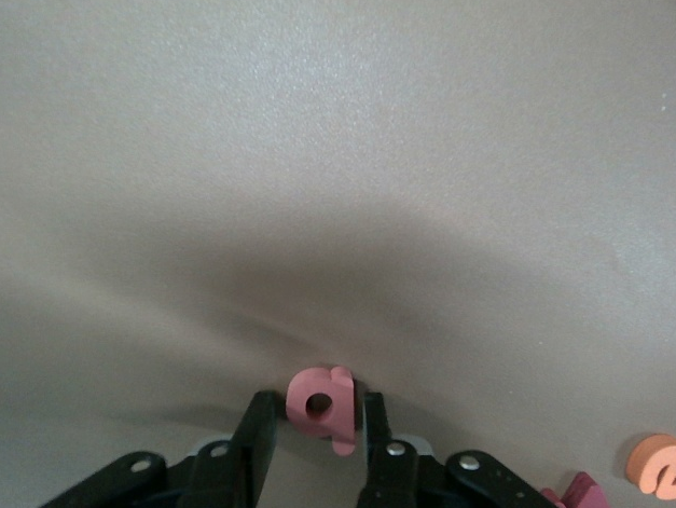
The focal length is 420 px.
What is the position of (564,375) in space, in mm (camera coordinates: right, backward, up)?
(89, -161, -48)

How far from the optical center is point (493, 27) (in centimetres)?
13.4

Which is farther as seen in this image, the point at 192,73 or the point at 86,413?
the point at 86,413

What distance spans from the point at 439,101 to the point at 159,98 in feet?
0.297

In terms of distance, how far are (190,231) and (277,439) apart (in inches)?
3.34

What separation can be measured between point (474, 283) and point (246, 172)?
8.9 cm

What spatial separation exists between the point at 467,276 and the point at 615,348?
0.224ft

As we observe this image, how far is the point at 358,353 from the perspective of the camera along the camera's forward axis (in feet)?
0.505

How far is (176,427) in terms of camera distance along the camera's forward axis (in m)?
0.156

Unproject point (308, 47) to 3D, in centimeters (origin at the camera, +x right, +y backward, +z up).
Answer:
(-0.9, -13.3, 6.5)

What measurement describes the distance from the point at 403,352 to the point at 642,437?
10.9 cm

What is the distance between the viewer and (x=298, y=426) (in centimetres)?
14.9

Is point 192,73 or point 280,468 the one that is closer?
point 192,73

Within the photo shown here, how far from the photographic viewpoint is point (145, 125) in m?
0.135

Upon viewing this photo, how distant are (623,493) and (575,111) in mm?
159

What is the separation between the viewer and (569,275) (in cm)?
15.2

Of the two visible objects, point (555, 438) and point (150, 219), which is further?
point (555, 438)

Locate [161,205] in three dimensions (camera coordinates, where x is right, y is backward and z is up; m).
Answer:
(-0.059, -0.140, 0.016)

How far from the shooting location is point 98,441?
0.509 ft

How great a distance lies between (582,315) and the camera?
0.511ft

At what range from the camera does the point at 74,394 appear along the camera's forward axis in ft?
0.496
